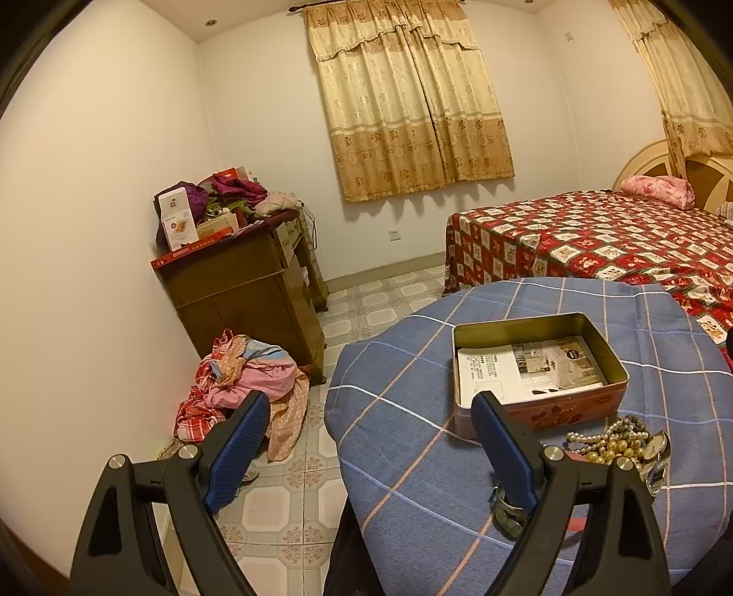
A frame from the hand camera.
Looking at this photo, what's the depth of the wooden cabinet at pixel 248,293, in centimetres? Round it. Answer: Maybe 114 centimetres.
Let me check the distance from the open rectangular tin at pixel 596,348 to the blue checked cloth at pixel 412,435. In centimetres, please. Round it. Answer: Approximately 26 centimetres.
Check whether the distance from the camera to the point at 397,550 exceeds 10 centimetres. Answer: yes
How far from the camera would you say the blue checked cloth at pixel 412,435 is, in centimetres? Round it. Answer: That's 28 centimetres.
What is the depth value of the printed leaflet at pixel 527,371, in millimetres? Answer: The depth is 318 millimetres.
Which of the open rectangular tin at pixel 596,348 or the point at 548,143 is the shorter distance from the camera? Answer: The open rectangular tin at pixel 596,348 is nearer.
